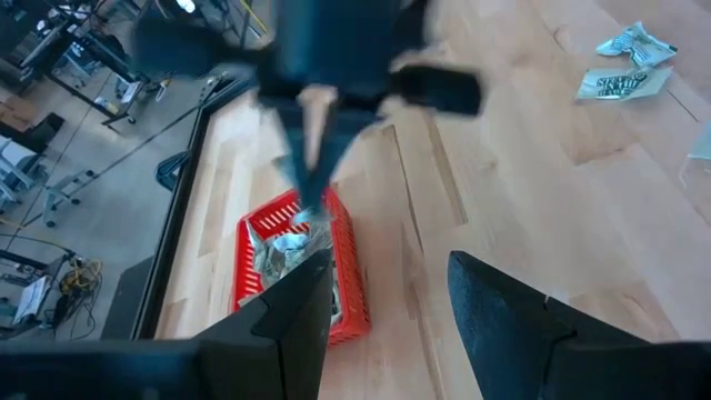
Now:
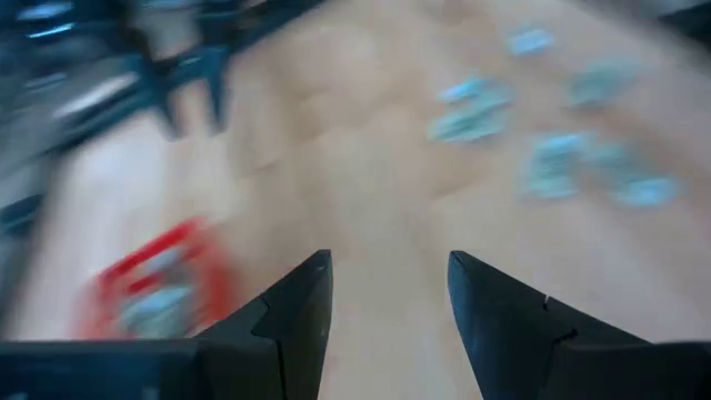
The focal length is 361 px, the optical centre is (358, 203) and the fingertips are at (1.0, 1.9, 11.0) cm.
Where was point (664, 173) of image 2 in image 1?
out of view
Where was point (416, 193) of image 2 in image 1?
[552, 160]
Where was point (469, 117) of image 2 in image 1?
[626, 74]
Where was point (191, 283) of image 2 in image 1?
[319, 232]
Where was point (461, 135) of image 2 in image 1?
[615, 94]
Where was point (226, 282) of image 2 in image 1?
[351, 232]
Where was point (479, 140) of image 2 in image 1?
[636, 101]
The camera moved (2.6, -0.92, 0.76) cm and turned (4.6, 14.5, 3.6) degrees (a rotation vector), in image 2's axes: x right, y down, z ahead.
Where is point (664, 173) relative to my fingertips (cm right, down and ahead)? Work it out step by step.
Match in image 1: out of view, so can't triangulate
Depth by eye ~ 23.7 cm
Right of the camera ~ 20.4 cm
Down from the camera ~ -2.0 cm
Offset = (right, down, depth) - fingertips = (20.4, -2.0, 23.7) - (1.0, 1.9, 11.0) = (19.4, -3.9, 12.7) cm
Between the fingers? no
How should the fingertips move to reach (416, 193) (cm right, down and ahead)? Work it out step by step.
Match in image 1: (552, 160)
Lens distortion: small
With the camera's turn undone = (552, 160) rotated by (-4.6, -14.5, -3.6) degrees = (444, 184)
Shift in x = 444 - 416 = 28 px
Pixels from centre = 444 - 358 = 86 px
Depth = (focal length * move right - pixels from centre * move ahead) / shift = (361 * 2.6 - 86 * 0.76) / 28 = (938.6 - 65.36) / 28 = 873.24 / 28 = 31.2 cm
Right of the camera = (x - centre x) * depth / focal length = (416 - 358) * 31.2 / 361 = 5.0 cm
Down from the camera = (y - centre y) * depth / focal length = (193 - 203) * 31.2 / 361 = -0.9 cm
Offset = (right, down, depth) - fingertips = (5.0, -0.9, 31.2) - (1.0, 1.9, 11.0) = (4.0, -2.8, 20.2) cm
Between the fingers? no
